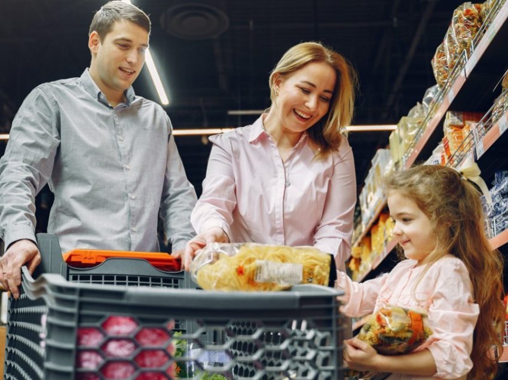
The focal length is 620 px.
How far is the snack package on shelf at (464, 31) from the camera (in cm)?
298.0
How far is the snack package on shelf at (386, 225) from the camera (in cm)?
429.7
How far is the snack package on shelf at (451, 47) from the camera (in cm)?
311.3
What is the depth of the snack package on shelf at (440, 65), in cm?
333.0
